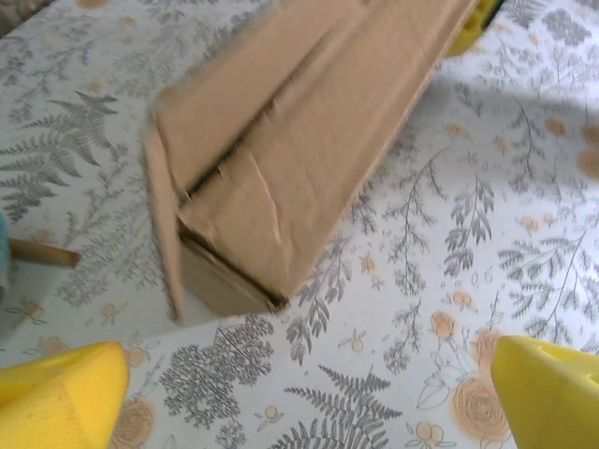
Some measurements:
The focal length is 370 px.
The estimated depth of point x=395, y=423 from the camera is 236 millimeters.
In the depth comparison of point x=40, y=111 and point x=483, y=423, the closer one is point x=483, y=423.
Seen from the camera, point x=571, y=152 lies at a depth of 351 millimeters.
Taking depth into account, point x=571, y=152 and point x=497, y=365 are 351 millimeters apart.
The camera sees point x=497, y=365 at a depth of 92 millimeters.
